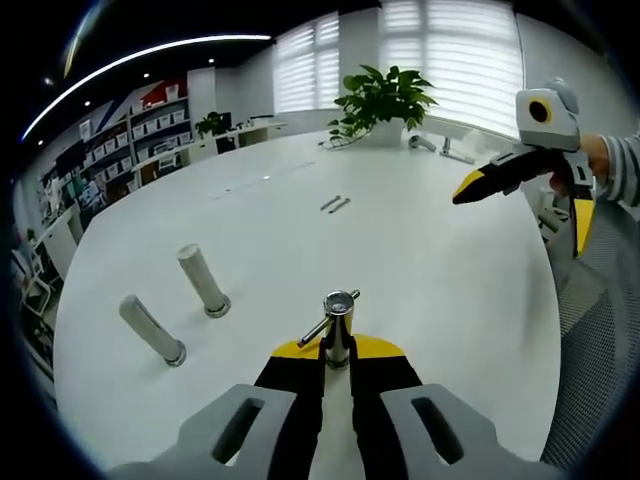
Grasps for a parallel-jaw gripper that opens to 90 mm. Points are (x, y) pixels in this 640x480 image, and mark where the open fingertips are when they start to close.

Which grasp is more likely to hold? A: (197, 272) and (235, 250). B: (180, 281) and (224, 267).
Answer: B

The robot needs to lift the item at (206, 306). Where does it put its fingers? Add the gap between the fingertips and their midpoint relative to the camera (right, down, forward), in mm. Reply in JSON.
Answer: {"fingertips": [[181, 293], [222, 268]], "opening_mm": 42, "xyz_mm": [-107, 30, 146]}

